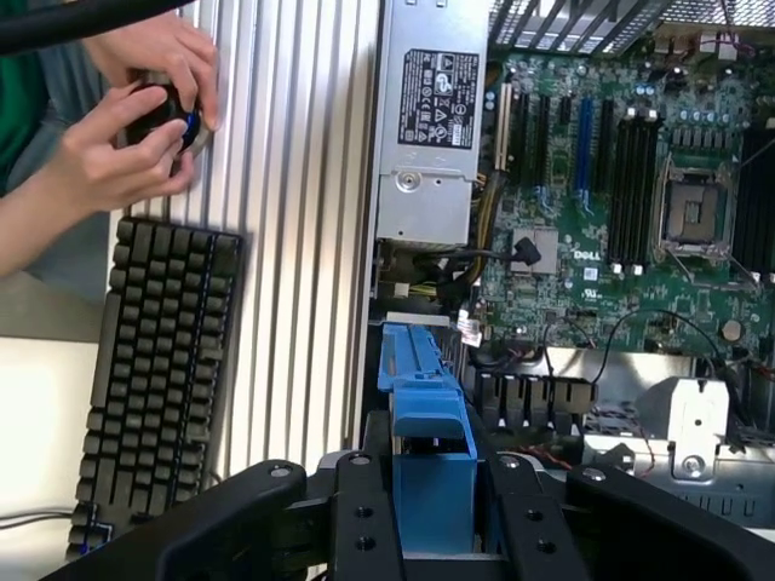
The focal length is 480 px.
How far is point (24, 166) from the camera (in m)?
0.663
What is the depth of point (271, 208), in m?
0.495
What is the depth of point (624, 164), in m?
0.468
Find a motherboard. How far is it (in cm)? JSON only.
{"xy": [630, 242], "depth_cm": 47.0}
